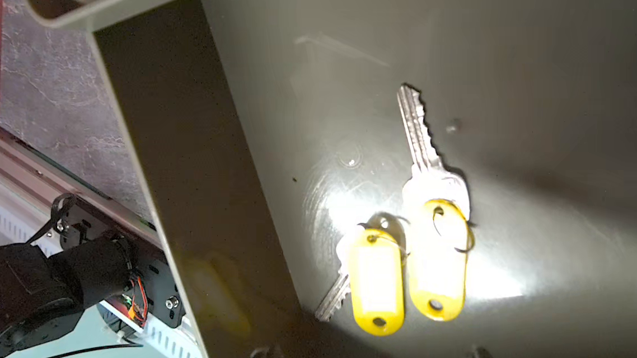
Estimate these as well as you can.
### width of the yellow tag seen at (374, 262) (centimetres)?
2 centimetres

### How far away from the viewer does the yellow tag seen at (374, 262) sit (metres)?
0.16 metres

